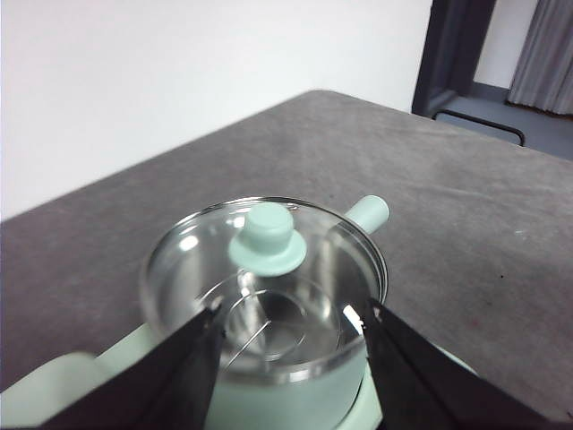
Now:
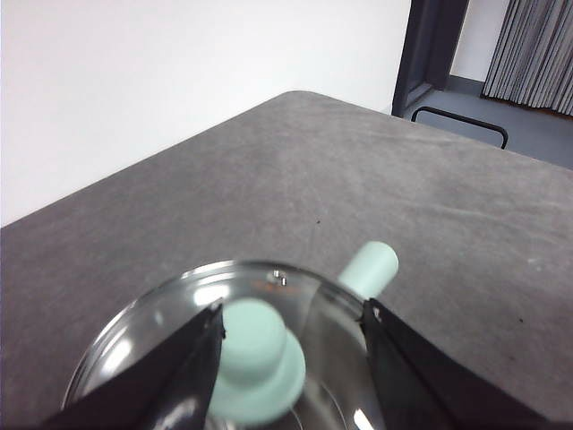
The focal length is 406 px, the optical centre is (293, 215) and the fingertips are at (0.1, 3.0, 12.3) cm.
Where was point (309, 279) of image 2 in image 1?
[316, 210]
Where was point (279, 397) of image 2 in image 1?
[284, 263]
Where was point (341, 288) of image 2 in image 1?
[339, 218]
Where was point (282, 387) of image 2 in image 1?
[287, 257]
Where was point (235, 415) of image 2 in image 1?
[253, 268]
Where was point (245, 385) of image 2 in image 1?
[261, 253]
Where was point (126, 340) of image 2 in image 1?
[194, 236]
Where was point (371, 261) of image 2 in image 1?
[366, 209]
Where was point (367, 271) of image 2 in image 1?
[362, 215]
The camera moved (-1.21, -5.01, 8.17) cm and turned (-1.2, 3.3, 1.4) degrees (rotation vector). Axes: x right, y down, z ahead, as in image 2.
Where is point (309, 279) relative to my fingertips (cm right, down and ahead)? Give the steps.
Match in image 1: (316, 210)
Lens distortion: small
With the camera's turn undone = (316, 210) rotated by (1.2, -3.3, -1.4) degrees = (292, 201)
Shift in y = 201 - 279 = -78 px
Pixels from centre = 201 - 215 = -14 px
Depth = (focal length * move down - pixels from centre * move ahead) / shift = (406 * (-5.01) - (-14) * 8.17) / (-78) = (-2034.06 - (-114.38)) / (-78) = -1919.68 / (-78) = 24.6 cm
Right of the camera = (x - centre x) * depth / focal length = (309 - 293) * 24.6 / 406 = 1.0 cm
Down from the camera = (y - centre y) * depth / focal length = (279 - 215) * 24.6 / 406 = 3.9 cm
Offset = (right, down, depth) - fingertips = (1.0, 3.9, 24.6) - (0.1, 3.0, 12.3) = (0.9, 0.9, 12.3) cm
Between the fingers? no
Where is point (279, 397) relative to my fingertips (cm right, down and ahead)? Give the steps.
Match in image 1: (284, 263)
Lens distortion: small
With the camera's turn undone = (284, 263) rotated by (1.2, -3.3, -1.4) degrees = (262, 255)
Shift in y = 255 - 397 = -142 px
Pixels from centre = 255 - 215 = 40 px
Depth = (focal length * move down - pixels from centre * move ahead) / shift = (406 * (-5.01) - 40 * 8.17) / (-142) = (-2034.06 - 326.8) / (-142) = -2360.86 / (-142) = 16.6 cm
Right of the camera = (x - centre x) * depth / focal length = (279 - 293) * 16.6 / 406 = -0.6 cm
Down from the camera = (y - centre y) * depth / focal length = (397 - 215) * 16.6 / 406 = 7.4 cm
Offset = (right, down, depth) - fingertips = (-0.6, 7.4, 16.6) - (0.1, 3.0, 12.3) = (-0.7, 4.4, 4.3) cm
Between the fingers? no
